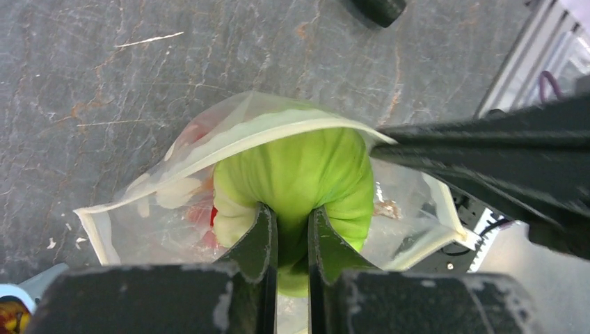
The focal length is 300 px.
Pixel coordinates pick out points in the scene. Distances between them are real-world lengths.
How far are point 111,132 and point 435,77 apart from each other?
404mm

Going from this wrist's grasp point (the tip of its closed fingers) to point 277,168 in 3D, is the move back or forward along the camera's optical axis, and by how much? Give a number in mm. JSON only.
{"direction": "back", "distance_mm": 25}

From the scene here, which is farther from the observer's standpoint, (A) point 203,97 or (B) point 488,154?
(A) point 203,97

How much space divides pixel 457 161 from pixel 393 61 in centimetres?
32.0

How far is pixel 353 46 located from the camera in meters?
0.38

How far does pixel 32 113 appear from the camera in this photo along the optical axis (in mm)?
289

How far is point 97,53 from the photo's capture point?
0.990 feet

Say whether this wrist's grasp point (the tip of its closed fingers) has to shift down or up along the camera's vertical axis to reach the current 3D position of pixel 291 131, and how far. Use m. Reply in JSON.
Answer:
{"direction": "up", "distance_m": 0.034}

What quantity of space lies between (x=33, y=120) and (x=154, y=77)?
4.72 inches

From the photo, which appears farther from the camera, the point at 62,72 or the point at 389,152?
the point at 62,72

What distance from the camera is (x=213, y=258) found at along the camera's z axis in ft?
1.12

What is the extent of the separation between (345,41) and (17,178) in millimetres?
379

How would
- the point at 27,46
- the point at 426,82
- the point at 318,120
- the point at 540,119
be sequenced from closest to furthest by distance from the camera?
1. the point at 540,119
2. the point at 318,120
3. the point at 27,46
4. the point at 426,82

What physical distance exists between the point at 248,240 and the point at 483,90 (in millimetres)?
463

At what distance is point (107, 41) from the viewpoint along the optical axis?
0.30 meters

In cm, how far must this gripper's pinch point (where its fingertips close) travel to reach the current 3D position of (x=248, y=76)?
23.6

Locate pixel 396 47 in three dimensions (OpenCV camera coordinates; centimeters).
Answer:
(12.6, -15.7, 39.2)

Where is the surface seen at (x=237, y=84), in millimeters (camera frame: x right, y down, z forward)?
(-71, -94, 340)

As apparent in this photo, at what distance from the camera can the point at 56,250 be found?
0.981 ft

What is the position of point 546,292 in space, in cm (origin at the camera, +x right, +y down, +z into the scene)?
(39.8, 20.1, 48.0)

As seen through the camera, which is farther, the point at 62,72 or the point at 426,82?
the point at 426,82

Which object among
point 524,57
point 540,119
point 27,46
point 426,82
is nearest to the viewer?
point 540,119

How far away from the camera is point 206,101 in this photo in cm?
33.2

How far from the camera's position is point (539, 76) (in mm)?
461

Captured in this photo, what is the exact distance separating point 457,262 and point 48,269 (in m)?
0.48

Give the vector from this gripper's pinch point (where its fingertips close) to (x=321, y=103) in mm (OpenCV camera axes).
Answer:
(28, -97, 218)

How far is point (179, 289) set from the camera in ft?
0.10
